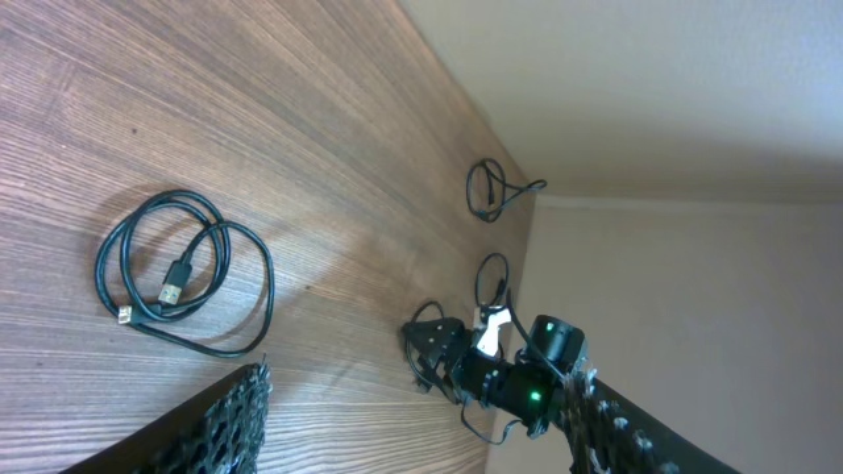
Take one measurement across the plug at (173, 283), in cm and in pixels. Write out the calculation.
Real size ≈ 3.4 cm
Endpoints: (164, 303), (184, 261)
Apparent size = √((184 − 164)² + (303 − 261)²) = 47 px
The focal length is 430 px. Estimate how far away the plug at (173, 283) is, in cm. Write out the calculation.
Distance = focal length × real size ÷ apparent size = 430 × 3.4 ÷ 47 = 31.1 cm
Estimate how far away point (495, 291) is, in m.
0.90
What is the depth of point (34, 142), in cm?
26.4
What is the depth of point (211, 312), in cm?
37.1
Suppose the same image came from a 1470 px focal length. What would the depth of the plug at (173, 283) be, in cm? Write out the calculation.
Distance = focal length × real size ÷ apparent size = 1470 × 3.4 ÷ 47 = 106.3 cm
